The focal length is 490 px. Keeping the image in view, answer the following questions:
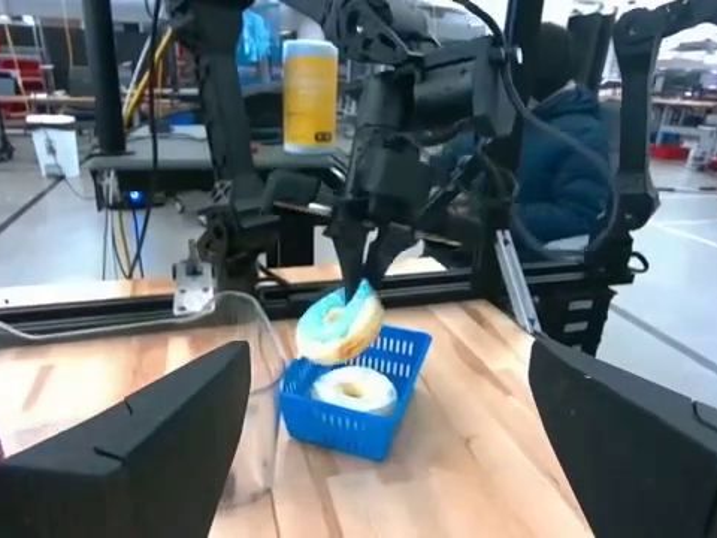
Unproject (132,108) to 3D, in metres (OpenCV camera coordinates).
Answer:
(-0.484, -0.343, 1.021)

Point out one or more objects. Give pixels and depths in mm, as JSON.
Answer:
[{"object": "white-iced donut", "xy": [353, 390], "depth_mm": 460}, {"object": "small blue basket", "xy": [375, 416], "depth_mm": 390}]

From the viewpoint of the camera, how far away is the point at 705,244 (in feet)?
12.048

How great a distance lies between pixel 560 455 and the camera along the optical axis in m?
0.095

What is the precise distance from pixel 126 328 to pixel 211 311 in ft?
0.335

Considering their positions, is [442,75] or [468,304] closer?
[442,75]

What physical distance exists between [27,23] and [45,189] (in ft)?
4.729

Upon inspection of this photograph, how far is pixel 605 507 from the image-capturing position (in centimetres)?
8.1

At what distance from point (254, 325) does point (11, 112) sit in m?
5.219

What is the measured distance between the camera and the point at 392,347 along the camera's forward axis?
0.514 m

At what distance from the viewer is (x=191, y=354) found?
1.810 feet

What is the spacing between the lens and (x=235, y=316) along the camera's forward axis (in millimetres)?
608

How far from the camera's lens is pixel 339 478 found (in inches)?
15.42

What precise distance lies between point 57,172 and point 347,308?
5143 mm

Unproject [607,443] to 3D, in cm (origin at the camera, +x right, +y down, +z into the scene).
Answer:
(4.2, 2.9, 8.1)

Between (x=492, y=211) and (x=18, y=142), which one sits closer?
(x=492, y=211)

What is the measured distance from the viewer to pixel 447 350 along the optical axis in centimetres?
58.7

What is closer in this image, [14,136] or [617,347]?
[617,347]
